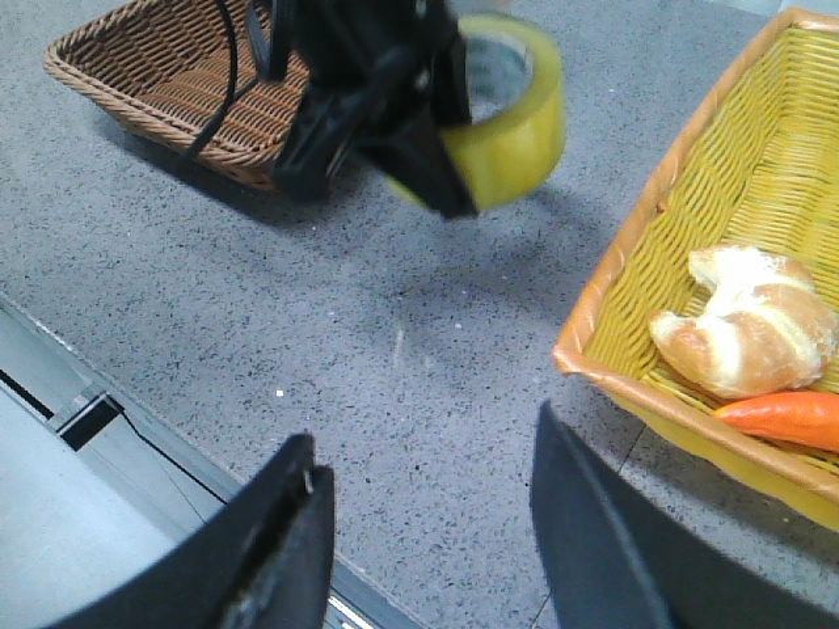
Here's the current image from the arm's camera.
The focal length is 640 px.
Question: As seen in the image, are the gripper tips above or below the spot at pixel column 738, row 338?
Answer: below

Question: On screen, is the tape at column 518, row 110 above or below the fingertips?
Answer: above

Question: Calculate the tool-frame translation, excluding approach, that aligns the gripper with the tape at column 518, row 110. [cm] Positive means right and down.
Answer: 4.6, -4.6

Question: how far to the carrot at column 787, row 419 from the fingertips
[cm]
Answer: 25.5

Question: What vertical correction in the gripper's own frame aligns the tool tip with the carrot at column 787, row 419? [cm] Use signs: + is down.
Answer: 8.9

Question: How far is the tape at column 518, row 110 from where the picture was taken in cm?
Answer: 31.9

